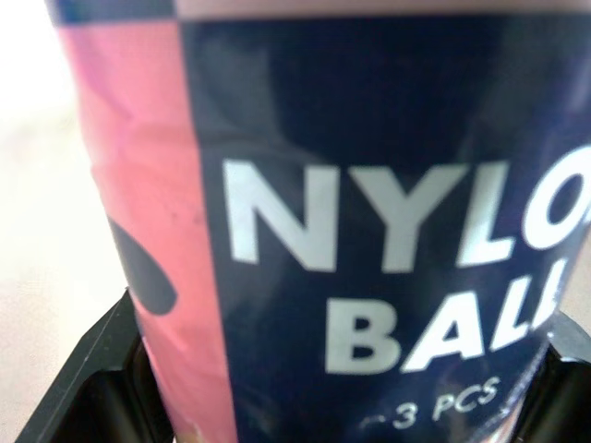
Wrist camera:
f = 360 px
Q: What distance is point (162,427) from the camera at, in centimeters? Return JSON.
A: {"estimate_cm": 6.5}
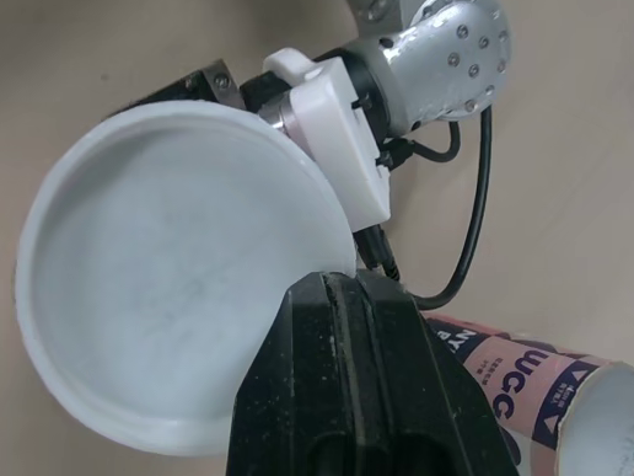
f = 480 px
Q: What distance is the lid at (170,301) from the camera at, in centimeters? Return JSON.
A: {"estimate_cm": 10.2}
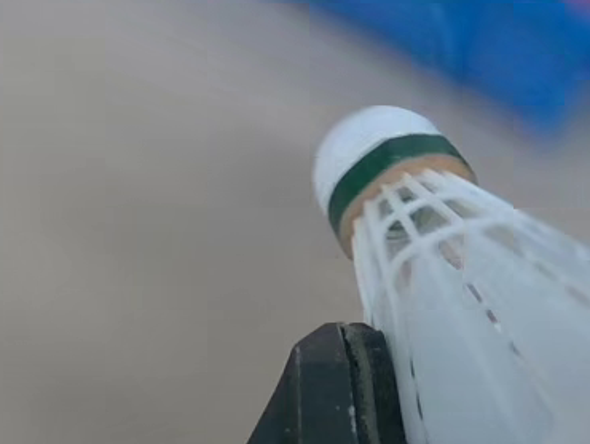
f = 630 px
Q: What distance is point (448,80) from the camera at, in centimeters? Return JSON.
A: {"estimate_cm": 26.3}
